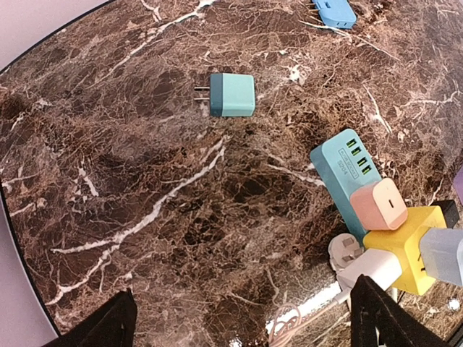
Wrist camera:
Which side should I shove the yellow socket cube at (x=401, y=241) from, right or left, so it slides out of the frame across the closer side edge?
Answer:
left
Suppose you tipped the photo onto its side so its top edge faced right. Which of the teal plug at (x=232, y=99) or the yellow socket cube at (x=401, y=241) would sit nearer the right edge?
Answer:
the teal plug
Measuring how far the teal plug is from the pale blue adapter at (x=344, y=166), with the tape's end hooked on the teal plug, which way does the tape run across the photo: right or left?
Answer:
right
Is it correct to say that the teal plug sits farther from the camera than the yellow socket cube at (x=401, y=241)?
Answer:
yes
In a mirror-image copy of the picture, is the pale blue adapter farther right than the teal plug?
Answer:
no
Suppose both were swapped for identical balls at the same spots. Which ball would appear tinier, the teal plug or the yellow socket cube at (x=401, y=241)?
Answer:
the teal plug
